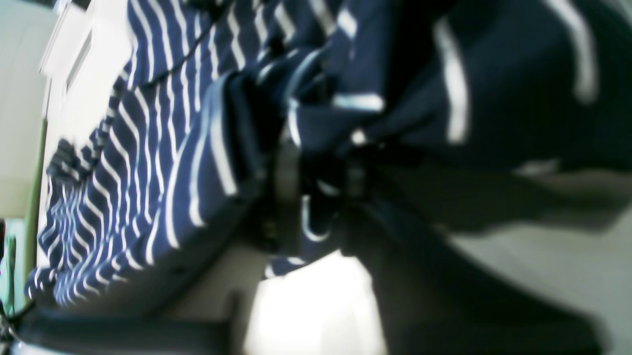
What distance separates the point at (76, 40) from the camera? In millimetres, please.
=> Around 520 millimeters.
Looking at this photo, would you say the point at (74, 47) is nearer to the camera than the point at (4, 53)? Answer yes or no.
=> Yes.
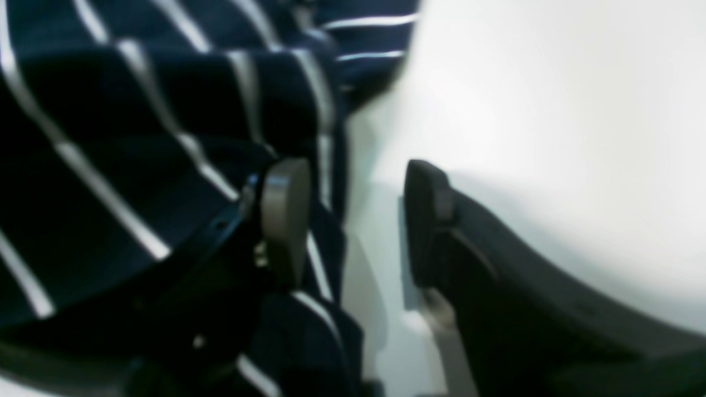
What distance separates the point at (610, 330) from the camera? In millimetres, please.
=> Around 45 millimeters.
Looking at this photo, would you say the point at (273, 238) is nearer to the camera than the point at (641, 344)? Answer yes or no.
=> No.
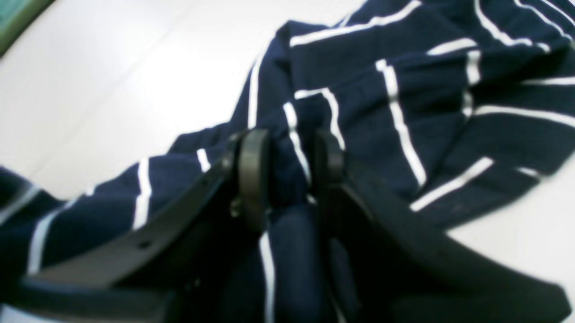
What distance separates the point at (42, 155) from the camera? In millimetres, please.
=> Around 216 millimeters.
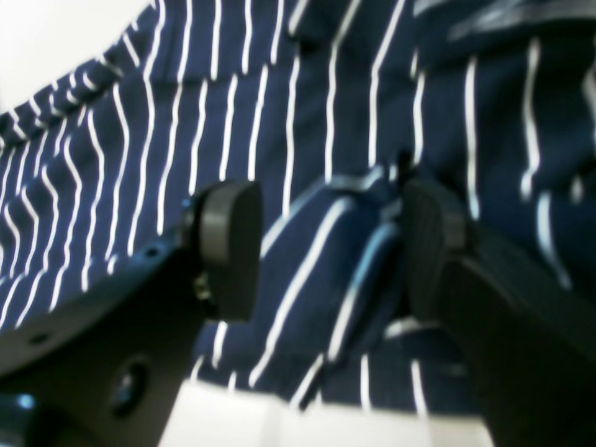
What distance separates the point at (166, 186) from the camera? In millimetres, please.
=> Around 257 millimeters.
